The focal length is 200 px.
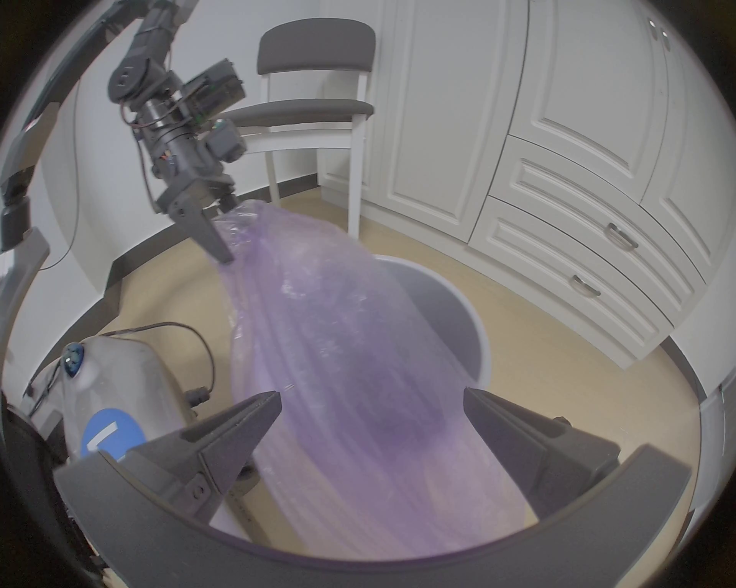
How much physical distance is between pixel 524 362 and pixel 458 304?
0.389 m

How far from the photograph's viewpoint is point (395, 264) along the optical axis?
0.259 metres

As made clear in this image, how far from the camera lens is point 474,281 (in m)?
0.616

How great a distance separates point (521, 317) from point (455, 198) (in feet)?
1.406

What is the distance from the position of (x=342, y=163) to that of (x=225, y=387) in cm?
89.2

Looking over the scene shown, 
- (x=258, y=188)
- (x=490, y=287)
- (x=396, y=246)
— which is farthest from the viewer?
(x=258, y=188)

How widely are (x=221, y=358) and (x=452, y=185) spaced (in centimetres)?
78.5

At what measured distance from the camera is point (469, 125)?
40.5 centimetres

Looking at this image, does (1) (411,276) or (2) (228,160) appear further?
(1) (411,276)

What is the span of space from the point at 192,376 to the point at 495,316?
2.593 feet

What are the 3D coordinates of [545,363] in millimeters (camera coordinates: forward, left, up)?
(409, -482, -186)

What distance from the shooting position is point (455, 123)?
0.425 m

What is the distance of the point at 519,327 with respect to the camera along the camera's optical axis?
49.1 cm

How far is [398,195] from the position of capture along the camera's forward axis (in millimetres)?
696

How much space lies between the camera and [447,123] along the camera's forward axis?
1.438ft

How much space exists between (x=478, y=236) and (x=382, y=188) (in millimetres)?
403

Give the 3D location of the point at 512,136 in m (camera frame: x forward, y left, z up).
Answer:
(0.351, -0.373, 0.406)

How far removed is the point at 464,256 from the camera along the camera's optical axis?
66.1cm

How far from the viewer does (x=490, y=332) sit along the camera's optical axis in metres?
0.478

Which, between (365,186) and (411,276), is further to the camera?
(365,186)

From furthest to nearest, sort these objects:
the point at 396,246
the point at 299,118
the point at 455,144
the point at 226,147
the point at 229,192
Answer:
the point at 396,246
the point at 455,144
the point at 299,118
the point at 229,192
the point at 226,147

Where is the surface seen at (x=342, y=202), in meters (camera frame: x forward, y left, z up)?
(0.922, 0.120, 0.453)

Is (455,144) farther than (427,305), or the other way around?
(455,144)
